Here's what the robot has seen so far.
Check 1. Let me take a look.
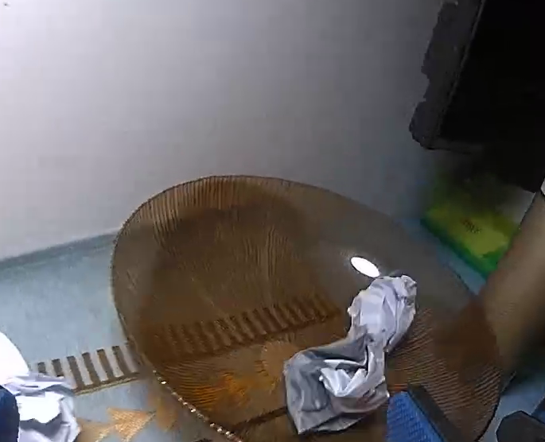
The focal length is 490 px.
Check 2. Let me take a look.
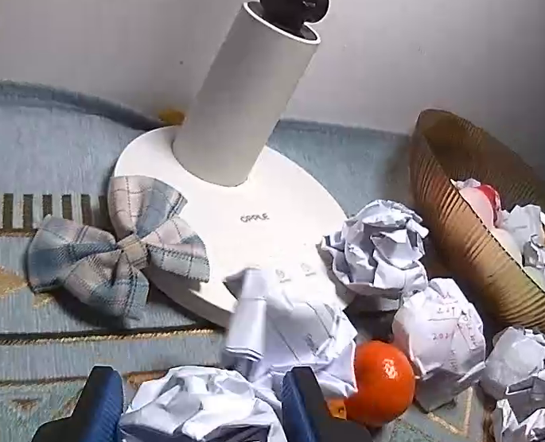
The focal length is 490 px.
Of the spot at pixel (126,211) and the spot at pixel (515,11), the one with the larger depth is the spot at pixel (515,11).
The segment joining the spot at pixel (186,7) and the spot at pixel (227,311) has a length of 19 centimeters.
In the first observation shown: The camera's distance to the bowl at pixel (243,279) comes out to 40 centimeters.
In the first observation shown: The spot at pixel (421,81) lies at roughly 47 centimeters from the camera.
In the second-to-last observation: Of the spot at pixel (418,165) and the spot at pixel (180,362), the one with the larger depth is the spot at pixel (418,165).
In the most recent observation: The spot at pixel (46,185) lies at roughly 24 centimeters from the camera.
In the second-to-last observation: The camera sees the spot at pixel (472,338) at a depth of 34 centimeters.
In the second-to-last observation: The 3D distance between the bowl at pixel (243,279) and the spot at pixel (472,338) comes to 19 centimeters.
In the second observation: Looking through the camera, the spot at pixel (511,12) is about 39 centimeters away.
